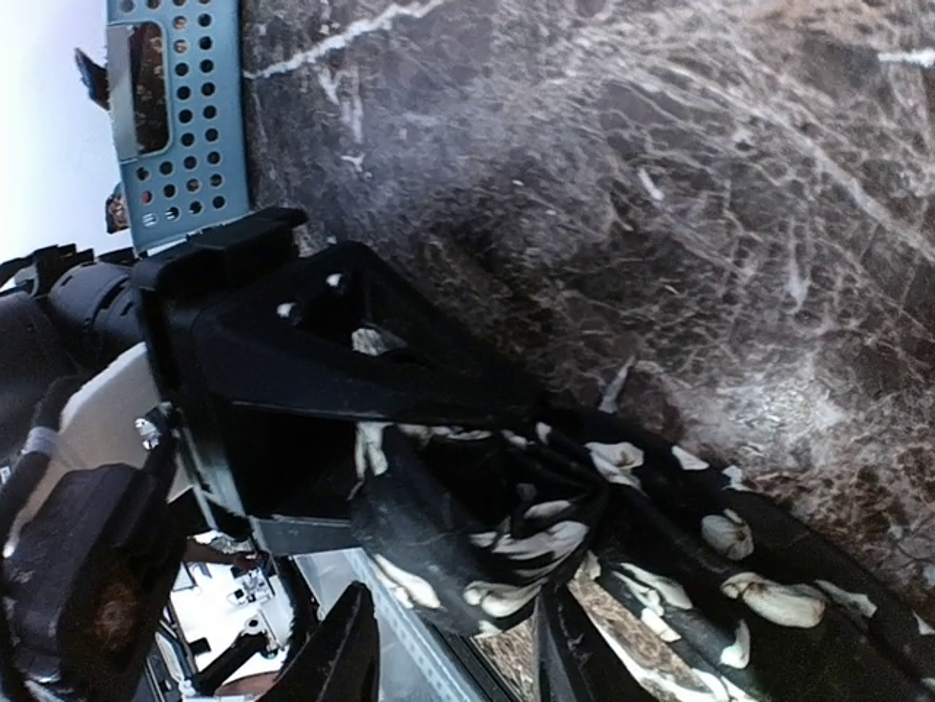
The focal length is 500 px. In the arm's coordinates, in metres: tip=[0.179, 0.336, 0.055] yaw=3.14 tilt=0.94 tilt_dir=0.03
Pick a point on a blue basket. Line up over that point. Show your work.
Blue basket: at (183, 189)
Going straight down, the gripper lands at: (470, 597)
Error right in the picture ≈ -0.279 m
Error up in the picture ≈ 0.059 m
Picture right, in the arm's axes = (cos(yaw), sin(yaw)) = (cos(3.14), sin(3.14)) = (-1.000, 0.002)
Picture up, in the arm's axes = (-sin(yaw), cos(yaw)) = (-0.002, -1.000)
Move = error right × picture right + error up × picture up = -0.279 × (-1.000, 0.002) + 0.059 × (-0.002, -1.000) = (0.279, -0.060) m
New position = tip + move = (0.179, 0.336) + (0.279, -0.060) = (0.458, 0.276) m
Length of the move = √(0.279² + (-0.060)²) = 0.285 m
Already lined up (within 0.02 m)? 0.285 ≥ 0.02, so no
